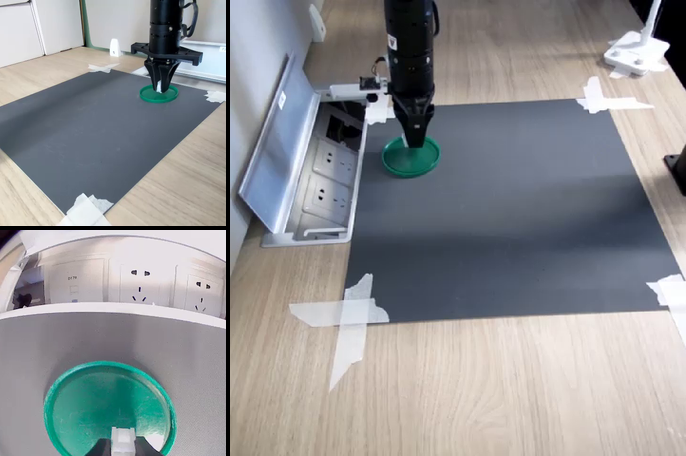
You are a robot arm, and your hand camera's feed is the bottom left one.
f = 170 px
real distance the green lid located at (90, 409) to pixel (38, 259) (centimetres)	17
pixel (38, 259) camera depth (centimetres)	14
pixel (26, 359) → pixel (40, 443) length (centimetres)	7
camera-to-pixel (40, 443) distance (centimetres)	9
